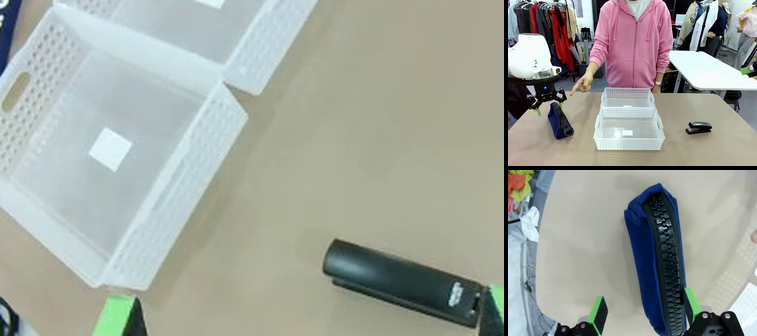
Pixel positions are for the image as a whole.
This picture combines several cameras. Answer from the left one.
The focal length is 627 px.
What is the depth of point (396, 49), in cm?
56.1
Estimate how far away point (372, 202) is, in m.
0.509
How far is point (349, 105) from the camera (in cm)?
55.5
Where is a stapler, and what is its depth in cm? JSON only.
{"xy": [408, 286], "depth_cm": 42.4}
